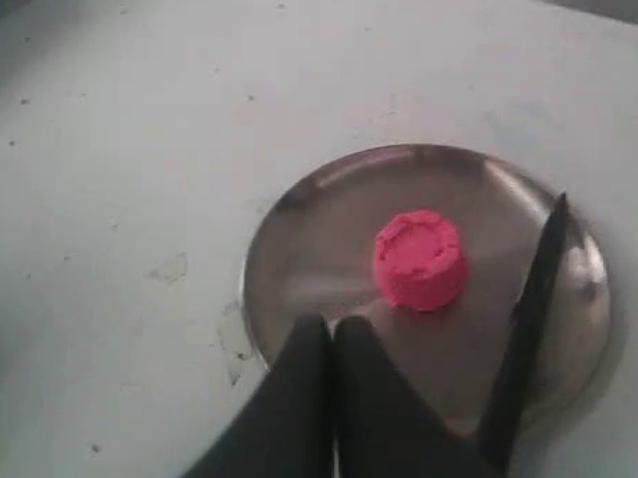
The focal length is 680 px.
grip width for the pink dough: 7 centimetres
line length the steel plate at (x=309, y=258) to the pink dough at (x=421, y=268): 9 centimetres
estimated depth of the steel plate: 53 centimetres
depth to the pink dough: 48 centimetres
